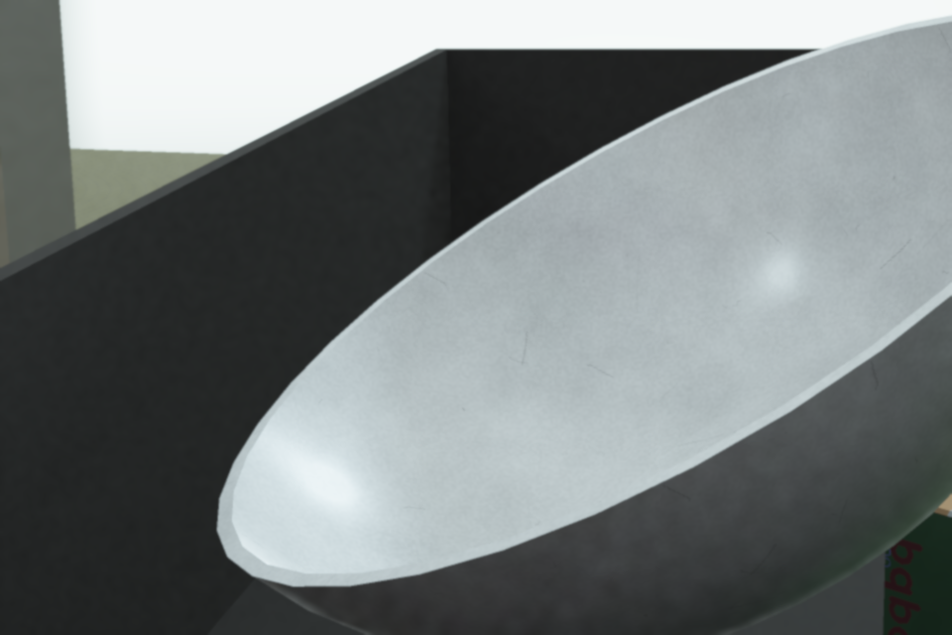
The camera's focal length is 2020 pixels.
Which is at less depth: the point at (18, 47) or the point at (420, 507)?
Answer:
The point at (420, 507), I think.
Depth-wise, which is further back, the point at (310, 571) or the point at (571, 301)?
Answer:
I think the point at (571, 301).
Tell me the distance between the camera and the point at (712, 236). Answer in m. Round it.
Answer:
Approximately 0.42 meters.
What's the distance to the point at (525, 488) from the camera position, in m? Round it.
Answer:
Somewhere near 0.40 meters.
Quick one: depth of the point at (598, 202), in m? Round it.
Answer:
0.43 meters.
